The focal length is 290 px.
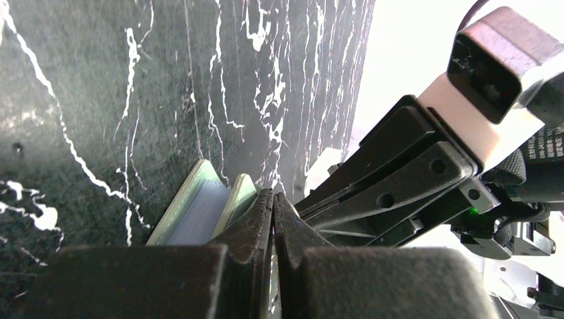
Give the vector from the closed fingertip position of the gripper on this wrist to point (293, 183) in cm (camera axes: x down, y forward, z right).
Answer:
(0.5, 17.2, 2.1)

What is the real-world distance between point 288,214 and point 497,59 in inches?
4.45

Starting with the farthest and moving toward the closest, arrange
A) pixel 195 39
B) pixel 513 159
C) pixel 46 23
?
pixel 513 159 > pixel 195 39 > pixel 46 23

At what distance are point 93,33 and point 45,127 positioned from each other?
29 mm

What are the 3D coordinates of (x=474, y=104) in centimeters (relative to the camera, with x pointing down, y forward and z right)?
(-3.2, 15.7, 11.0)

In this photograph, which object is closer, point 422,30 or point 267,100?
point 267,100

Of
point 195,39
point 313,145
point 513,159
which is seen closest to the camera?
point 195,39

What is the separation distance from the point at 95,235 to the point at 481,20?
183mm

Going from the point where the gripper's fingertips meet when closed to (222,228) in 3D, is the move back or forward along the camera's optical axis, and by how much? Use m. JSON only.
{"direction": "back", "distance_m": 0.036}

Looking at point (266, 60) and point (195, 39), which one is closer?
point (195, 39)

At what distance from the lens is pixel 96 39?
80 mm

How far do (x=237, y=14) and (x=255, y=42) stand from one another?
0.024m

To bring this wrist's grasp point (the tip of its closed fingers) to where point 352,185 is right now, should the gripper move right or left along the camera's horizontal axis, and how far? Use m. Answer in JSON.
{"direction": "right", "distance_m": 0.047}

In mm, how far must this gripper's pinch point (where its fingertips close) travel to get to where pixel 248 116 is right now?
56

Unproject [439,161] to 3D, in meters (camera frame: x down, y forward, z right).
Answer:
(0.000, 0.152, 0.087)

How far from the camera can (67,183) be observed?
82mm

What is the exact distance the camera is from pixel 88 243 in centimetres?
9.3

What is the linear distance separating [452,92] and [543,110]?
0.142ft

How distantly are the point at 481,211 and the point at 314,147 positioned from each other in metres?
0.238

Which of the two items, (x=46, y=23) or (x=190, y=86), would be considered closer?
(x=46, y=23)

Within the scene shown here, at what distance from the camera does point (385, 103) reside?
68.6cm

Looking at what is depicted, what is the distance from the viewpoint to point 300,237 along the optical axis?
0.086 metres

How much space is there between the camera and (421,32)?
23.36 inches

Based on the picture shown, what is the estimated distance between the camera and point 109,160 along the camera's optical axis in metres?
0.093

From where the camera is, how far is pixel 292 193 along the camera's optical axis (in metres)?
0.328

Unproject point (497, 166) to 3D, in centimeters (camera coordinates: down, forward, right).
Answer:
(0.2, 16.3, 12.7)

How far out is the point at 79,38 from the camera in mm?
75
